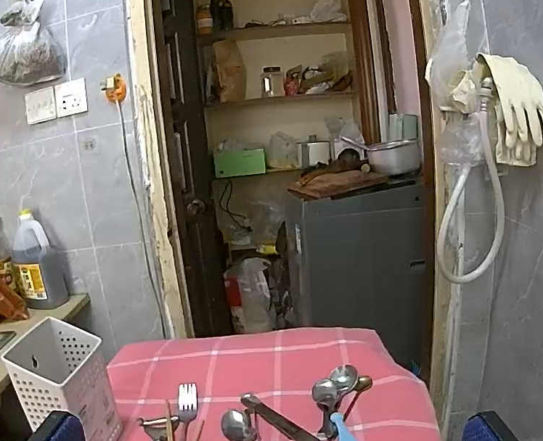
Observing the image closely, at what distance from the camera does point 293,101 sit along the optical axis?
2.321 m

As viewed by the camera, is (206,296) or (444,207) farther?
(206,296)

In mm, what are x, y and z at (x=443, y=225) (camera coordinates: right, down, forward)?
(370, 4, 921)

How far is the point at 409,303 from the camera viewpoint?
1.484 m

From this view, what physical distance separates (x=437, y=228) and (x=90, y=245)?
881 millimetres

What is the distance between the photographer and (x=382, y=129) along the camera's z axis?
2.151m

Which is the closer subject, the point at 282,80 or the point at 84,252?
the point at 84,252

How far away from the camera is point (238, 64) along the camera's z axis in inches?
88.73

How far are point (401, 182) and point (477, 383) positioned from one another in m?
0.688

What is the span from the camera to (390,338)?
1506 mm

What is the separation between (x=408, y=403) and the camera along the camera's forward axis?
0.509m

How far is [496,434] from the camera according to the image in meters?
0.087

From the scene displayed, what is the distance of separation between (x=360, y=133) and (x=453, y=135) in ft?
4.240

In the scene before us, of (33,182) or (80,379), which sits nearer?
(80,379)

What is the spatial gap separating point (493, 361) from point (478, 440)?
1.135 m

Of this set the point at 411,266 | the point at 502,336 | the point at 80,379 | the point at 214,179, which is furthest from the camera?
the point at 214,179

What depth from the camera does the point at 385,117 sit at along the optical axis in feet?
6.925

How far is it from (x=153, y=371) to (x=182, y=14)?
1.563 metres

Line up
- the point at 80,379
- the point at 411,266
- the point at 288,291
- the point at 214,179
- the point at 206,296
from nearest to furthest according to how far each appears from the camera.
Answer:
the point at 80,379, the point at 411,266, the point at 206,296, the point at 288,291, the point at 214,179

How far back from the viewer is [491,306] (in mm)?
1064

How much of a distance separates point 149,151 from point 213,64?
4.319ft

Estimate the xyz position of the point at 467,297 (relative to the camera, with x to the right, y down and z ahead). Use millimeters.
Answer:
(506, 185, 1067)

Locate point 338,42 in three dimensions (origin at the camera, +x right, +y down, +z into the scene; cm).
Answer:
(35.5, -96.8, 226.2)
